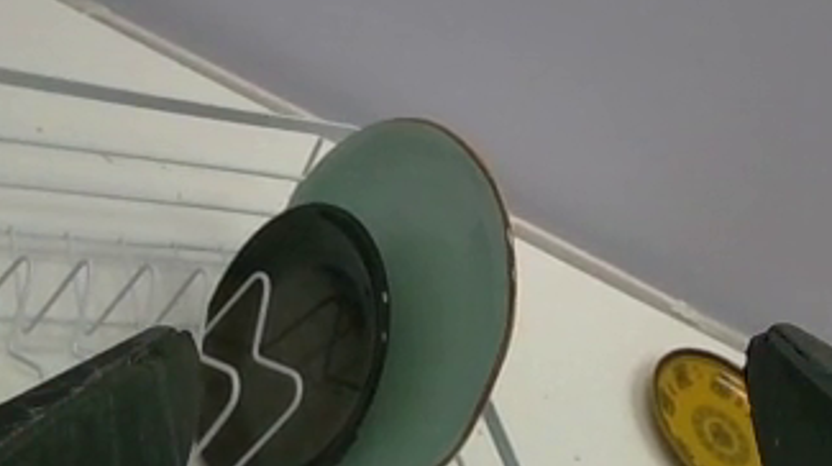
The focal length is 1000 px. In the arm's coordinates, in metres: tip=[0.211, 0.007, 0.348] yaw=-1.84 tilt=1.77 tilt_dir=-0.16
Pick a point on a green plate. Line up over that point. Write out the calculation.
Green plate: pixel (405, 175)
Going straight down, the gripper lands: below the image
Offset right in the image: about 0.047 m
Offset up in the image: about 0.292 m
Image right, in the arm's axes = (cos(yaw), sin(yaw)) = (cos(-1.84), sin(-1.84)) = (-0.266, -0.964)
Image up, in the arm's axes = (-sin(yaw), cos(yaw)) = (0.964, -0.266)
Move = offset right * image right + offset up * image up = 0.047 * (-0.266, -0.964) + 0.292 * (0.964, -0.266) = (0.269, -0.123) m
New position = tip + move = (0.211, 0.007) + (0.269, -0.123) = (0.480, -0.116) m
Distance to move = sqrt(0.269^2 + (-0.123)^2) = 0.296 m
Lined up already (within 0.02 m)? 0.296 >= 0.02, so no
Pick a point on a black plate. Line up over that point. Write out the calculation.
Black plate: pixel (318, 257)
Going straight down, the gripper lands: below the image
Offset right in the image: about 0.027 m
Offset up in the image: about 0.274 m
Image right, in the arm's axes = (cos(yaw), sin(yaw)) = (cos(-1.84), sin(-1.84)) = (-0.266, -0.964)
Image up, in the arm's axes = (-sin(yaw), cos(yaw)) = (0.964, -0.266)
Move = offset right * image right + offset up * image up = 0.027 * (-0.266, -0.964) + 0.274 * (0.964, -0.266) = (0.257, -0.099) m
New position = tip + move = (0.211, 0.007) + (0.257, -0.099) = (0.468, -0.092) m
Distance to move = sqrt(0.257^2 + (-0.099)^2) = 0.275 m
Lined up already (within 0.02 m)? 0.275 >= 0.02, so no
